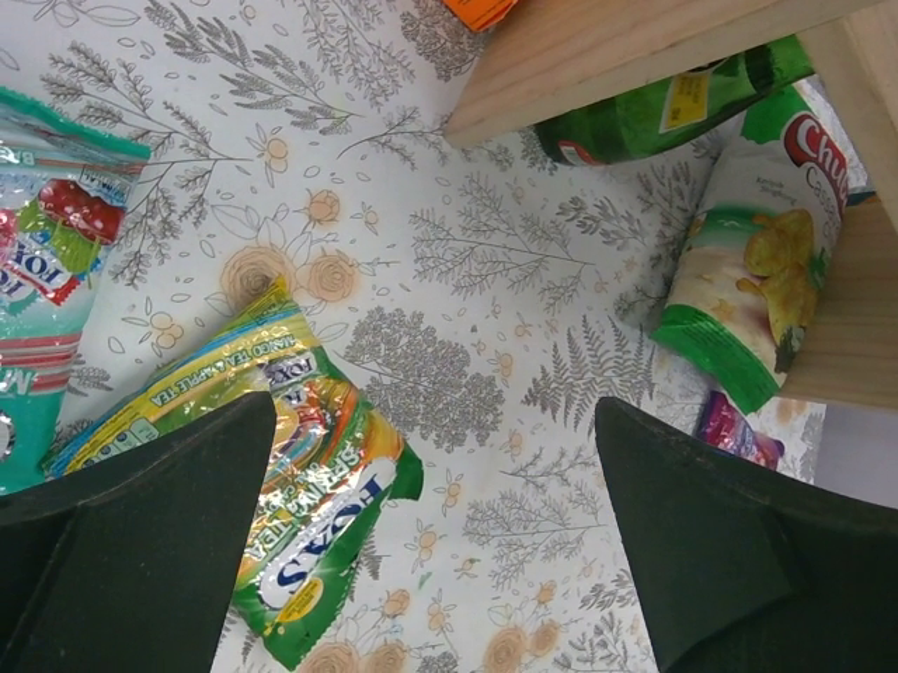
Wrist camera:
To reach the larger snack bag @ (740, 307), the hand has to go right.
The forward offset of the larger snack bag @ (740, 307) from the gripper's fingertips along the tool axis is 0.215 m.
